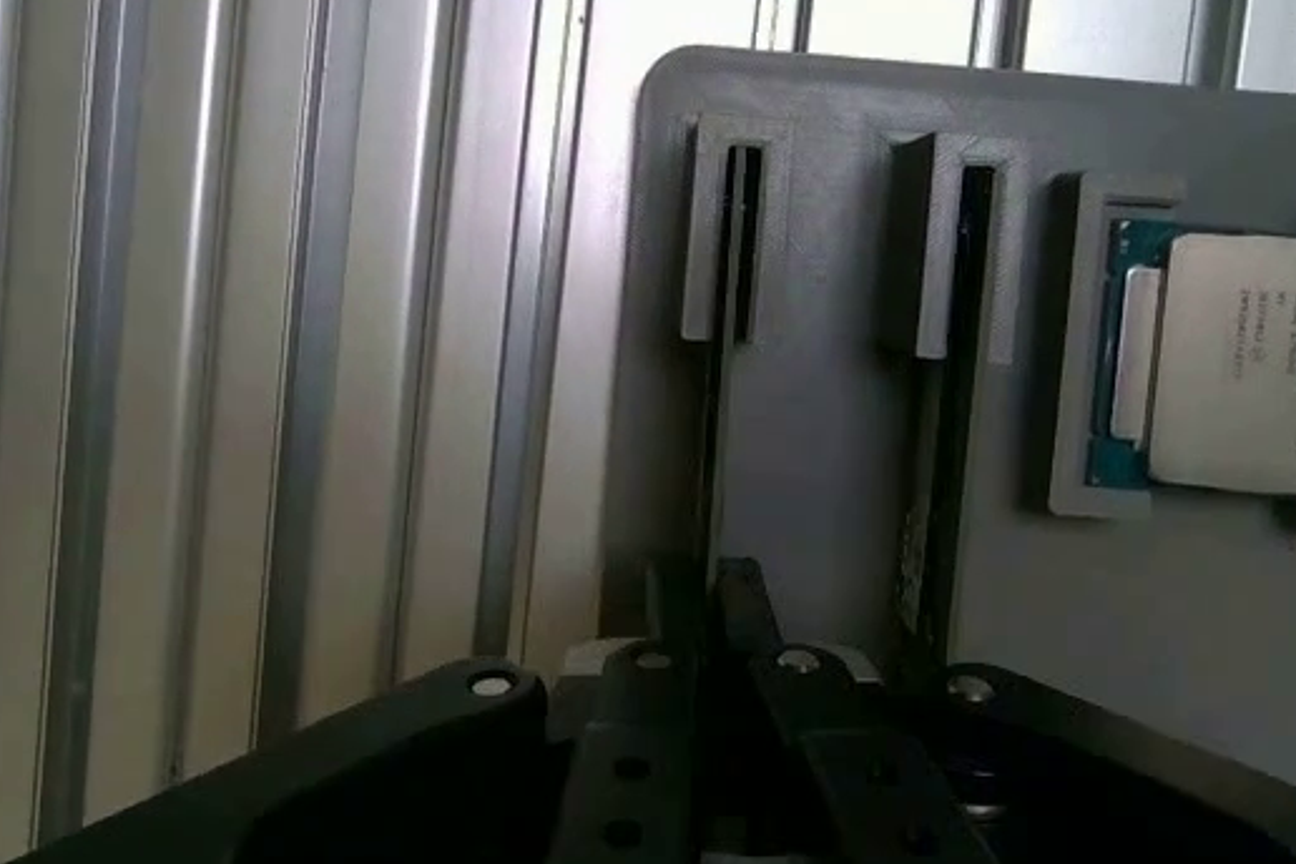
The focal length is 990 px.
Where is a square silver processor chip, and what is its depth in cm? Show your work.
Pixel: (1274, 325)
Edge pixels: (1260, 493), (1287, 238)
Apparent size = √((1287 - 1260)² + (493 - 238)²) = 256 px
Real size ≈ 4.2 cm
Depth = focal length × real size / apparent size = 990 × 4.2 / 256 = 16.2 cm
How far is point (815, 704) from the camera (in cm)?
10.0
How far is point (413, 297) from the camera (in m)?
0.18
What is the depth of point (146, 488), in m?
0.18
